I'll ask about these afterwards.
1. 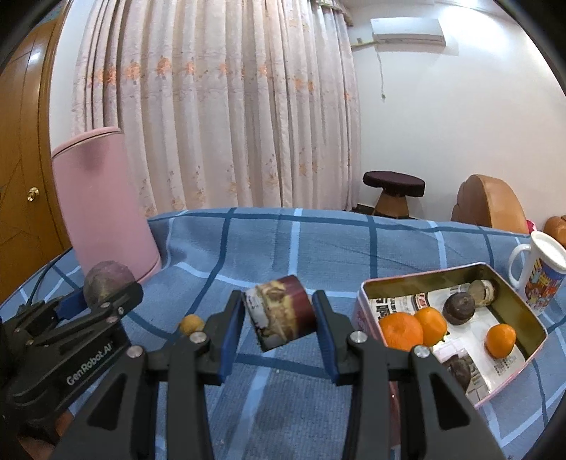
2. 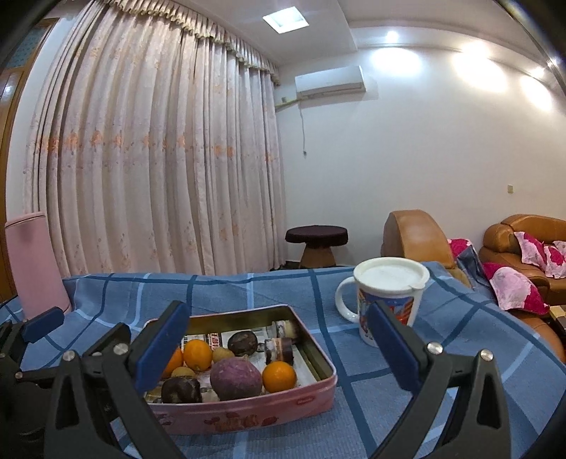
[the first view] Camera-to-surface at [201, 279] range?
10.9 inches.

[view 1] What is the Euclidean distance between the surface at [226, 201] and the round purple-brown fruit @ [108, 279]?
45.0 inches.

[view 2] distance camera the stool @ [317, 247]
82.0 inches.

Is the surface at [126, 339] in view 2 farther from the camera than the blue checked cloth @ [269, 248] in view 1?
No.

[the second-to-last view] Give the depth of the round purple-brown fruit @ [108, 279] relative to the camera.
5.0 inches.

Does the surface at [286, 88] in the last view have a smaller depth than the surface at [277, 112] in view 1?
No.

